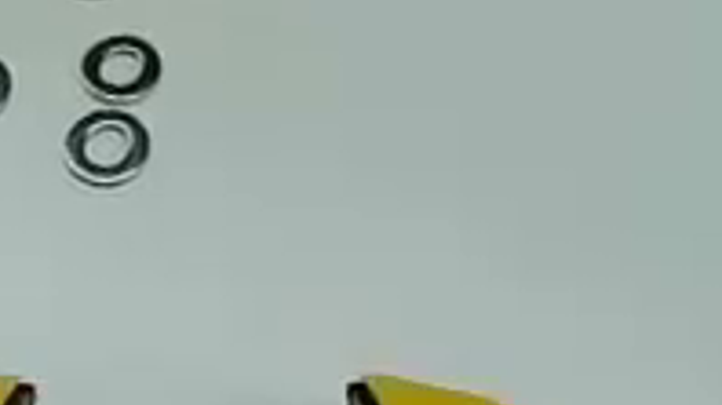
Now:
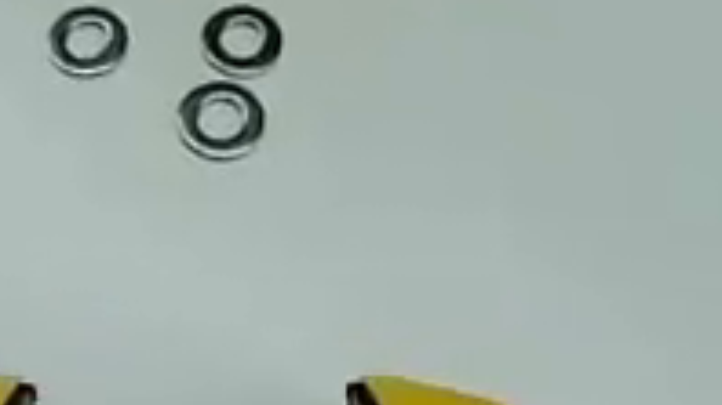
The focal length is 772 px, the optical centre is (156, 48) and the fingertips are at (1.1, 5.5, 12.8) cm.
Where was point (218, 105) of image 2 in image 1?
[104, 133]
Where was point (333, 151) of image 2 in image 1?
[220, 164]
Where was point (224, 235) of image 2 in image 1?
[114, 260]
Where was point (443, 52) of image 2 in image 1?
[324, 56]
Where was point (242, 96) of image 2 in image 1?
[126, 122]
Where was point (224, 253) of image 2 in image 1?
[120, 277]
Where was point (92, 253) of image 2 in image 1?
out of view
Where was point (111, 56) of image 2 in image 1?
out of view
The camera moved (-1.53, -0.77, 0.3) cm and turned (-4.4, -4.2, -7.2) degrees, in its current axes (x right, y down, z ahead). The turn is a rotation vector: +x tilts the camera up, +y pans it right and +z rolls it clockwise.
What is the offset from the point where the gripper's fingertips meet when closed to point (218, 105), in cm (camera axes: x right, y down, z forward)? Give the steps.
In image 1: (104, 133)
Lens distortion: small
Without the rotation = (104, 133) rotated by (4.4, 4.2, 7.2) degrees = (154, 70)
Disparity in x = 154 - 218 = -64 px
Pixels from centre = 154 - 156 = -2 px
Depth = (focal length * move right - pixels from centre * move ahead) / disparity = (772 * (-1.53) - (-2) * 0.3) / (-64) = (-1181.16 - (-0.6)) / (-64) = -1180.56 / (-64) = 18.4 cm
Right of the camera = (x - centre x) * depth / focal length = (218 - 156) * 18.4 / 772 = 1.5 cm
Down from the camera = (y - centre y) * depth / focal length = (105 - 48) * 18.4 / 772 = 1.4 cm
From the fingertips = (right, down, depth) - fingertips = (1.5, 1.4, 18.4) - (1.1, 5.5, 12.8) = (0.4, -4.1, 5.6) cm
Would the fingertips close on that exact spot? no
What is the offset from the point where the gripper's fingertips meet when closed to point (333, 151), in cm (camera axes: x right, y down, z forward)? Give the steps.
In image 1: (220, 164)
Lens distortion: small
Without the rotation = (220, 164) rotated by (4.4, 4.2, 7.2) degrees = (265, 115)
Disparity in x = 265 - 333 = -68 px
Pixels from centre = 265 - 156 = 109 px
Depth = (focal length * move right - pixels from centre * move ahead) / disparity = (772 * (-1.53) - 109 * 0.3) / (-68) = (-1181.16 - 32.7) / (-68) = -1213.86 / (-68) = 17.9 cm
Right of the camera = (x - centre x) * depth / focal length = (333 - 156) * 17.9 / 772 = 4.1 cm
Down from the camera = (y - centre y) * depth / focal length = (151 - 48) * 17.9 / 772 = 2.4 cm
From the fingertips = (right, down, depth) - fingertips = (4.1, 2.4, 17.9) - (1.1, 5.5, 12.8) = (3.0, -3.1, 5.1) cm
Would the fingertips close on that exact spot? no
